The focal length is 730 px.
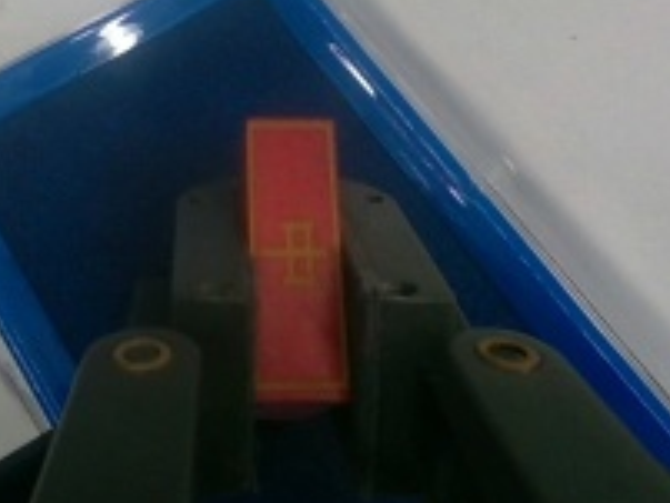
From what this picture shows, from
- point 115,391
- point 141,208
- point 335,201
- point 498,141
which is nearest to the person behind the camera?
point 115,391

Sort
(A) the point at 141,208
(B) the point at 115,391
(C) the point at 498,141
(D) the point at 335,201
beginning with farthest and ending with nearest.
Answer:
(C) the point at 498,141
(A) the point at 141,208
(D) the point at 335,201
(B) the point at 115,391

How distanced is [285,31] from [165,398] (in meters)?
0.09

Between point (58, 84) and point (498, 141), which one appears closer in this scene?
point (58, 84)

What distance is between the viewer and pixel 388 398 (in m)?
0.08

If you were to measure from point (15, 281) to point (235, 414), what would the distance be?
5.6 cm

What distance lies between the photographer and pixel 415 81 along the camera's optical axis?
15.5 centimetres

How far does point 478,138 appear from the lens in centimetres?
15.4

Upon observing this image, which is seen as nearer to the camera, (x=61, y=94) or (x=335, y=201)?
(x=335, y=201)

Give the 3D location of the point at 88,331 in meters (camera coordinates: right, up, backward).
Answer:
(-0.040, -0.013, -0.114)

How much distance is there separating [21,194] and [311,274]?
61 mm

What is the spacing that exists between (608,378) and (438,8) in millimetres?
85

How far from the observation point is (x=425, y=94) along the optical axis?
15.5cm

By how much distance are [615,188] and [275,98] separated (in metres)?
0.07

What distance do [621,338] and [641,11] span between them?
75mm

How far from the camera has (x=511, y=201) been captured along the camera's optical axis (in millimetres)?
151

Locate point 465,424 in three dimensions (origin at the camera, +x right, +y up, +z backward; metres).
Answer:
(0.011, -0.015, -0.069)

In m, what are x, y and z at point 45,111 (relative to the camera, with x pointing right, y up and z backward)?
(-0.052, 0.025, -0.124)

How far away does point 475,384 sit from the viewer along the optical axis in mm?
70

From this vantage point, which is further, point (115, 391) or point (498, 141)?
point (498, 141)

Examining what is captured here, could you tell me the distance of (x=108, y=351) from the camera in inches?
2.76

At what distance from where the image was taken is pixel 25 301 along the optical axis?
113 millimetres

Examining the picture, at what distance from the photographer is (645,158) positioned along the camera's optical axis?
0.16 metres
